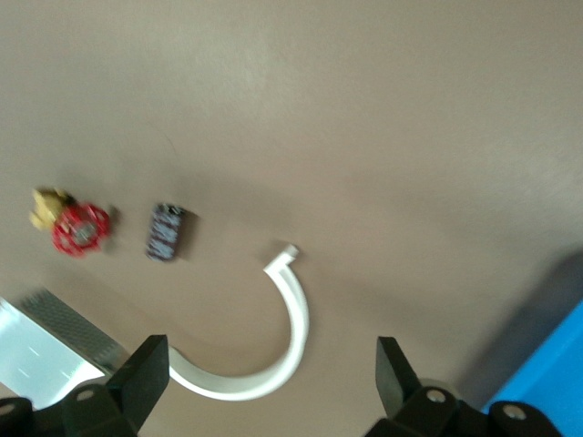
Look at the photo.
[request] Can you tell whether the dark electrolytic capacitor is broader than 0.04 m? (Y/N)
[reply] N.
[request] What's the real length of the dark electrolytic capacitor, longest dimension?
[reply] 0.050 m.
